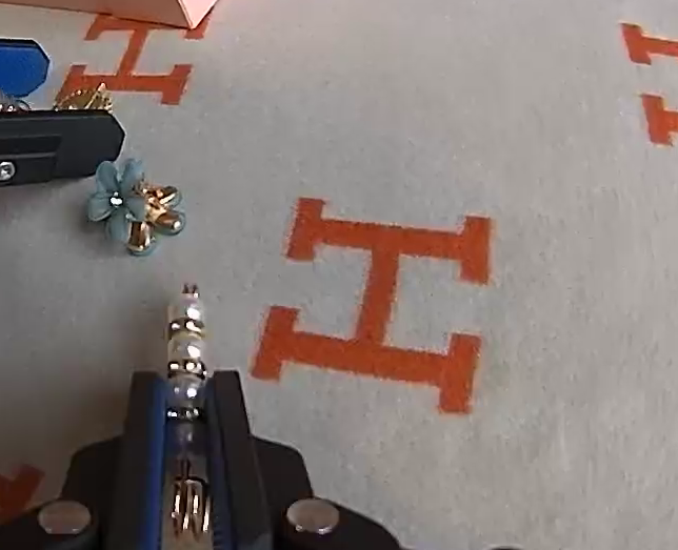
If I'm looking through this camera, how far away is pixel column 77, row 438?
Answer: Roughly 5.1 in
When you look at this photo, can you tell me which of the two, pixel column 661, row 366 or pixel column 318, row 96, is positioned farther away from the camera that took it?
Answer: Pixel column 318, row 96
Estimate the distance between the camera and pixel column 490, row 379.
Answer: Roughly 5.0 in
whats closer to the camera pixel column 501, row 31 or pixel column 36, row 36
Answer: Pixel column 501, row 31
Depth reading at pixel column 651, row 411?
Answer: Roughly 4.6 in
